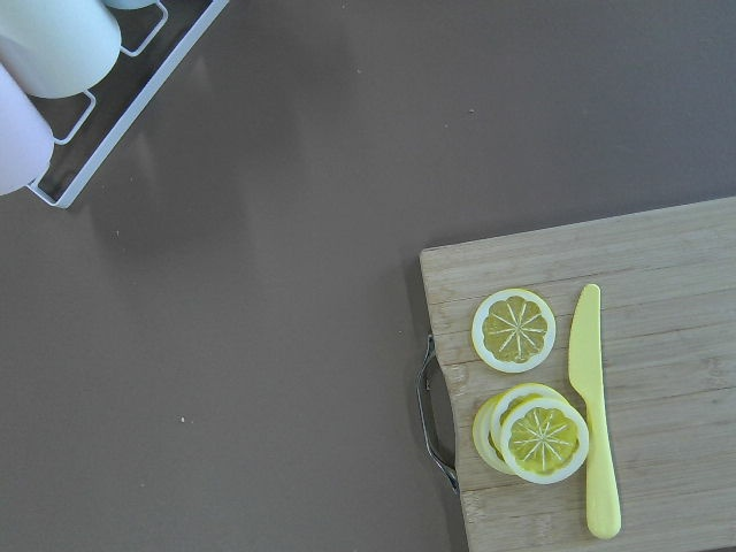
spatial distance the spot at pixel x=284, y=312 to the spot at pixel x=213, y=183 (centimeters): 11.4
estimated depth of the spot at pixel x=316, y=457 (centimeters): 39.9
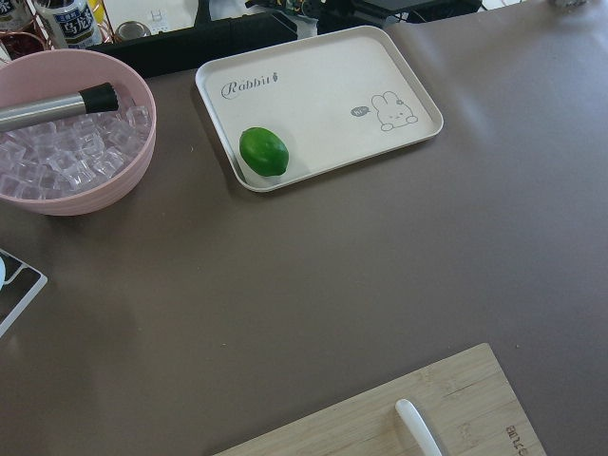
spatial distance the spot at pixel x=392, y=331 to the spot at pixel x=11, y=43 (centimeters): 66.2
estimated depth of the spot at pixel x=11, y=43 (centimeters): 63.3
